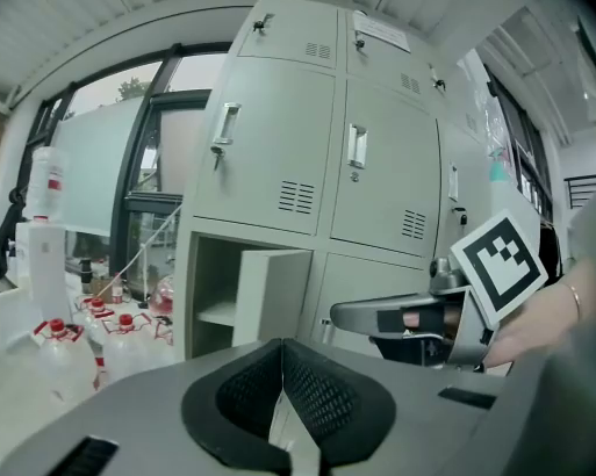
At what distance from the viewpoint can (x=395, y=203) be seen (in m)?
0.395

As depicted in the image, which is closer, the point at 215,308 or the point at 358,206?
the point at 358,206

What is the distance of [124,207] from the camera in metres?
0.926

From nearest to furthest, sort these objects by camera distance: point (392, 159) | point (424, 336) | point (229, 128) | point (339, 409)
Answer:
point (339, 409), point (424, 336), point (229, 128), point (392, 159)

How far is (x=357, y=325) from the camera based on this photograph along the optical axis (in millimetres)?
151

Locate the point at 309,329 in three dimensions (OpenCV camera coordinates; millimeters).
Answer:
(30, 206, 366)

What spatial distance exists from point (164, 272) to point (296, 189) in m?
1.222

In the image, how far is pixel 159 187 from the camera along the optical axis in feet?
3.480

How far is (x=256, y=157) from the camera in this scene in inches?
13.82

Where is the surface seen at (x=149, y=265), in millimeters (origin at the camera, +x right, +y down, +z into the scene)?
(-1089, 182, 1016)

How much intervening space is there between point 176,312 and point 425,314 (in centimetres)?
44.9

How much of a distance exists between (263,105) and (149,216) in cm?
118.6

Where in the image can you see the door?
(271, 297)

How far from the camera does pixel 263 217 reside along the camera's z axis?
0.353 m

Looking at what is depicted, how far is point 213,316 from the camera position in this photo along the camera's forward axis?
38.4 centimetres

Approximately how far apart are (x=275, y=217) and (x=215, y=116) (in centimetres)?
27.7

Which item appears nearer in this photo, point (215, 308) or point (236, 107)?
point (236, 107)

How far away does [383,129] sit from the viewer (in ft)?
1.294
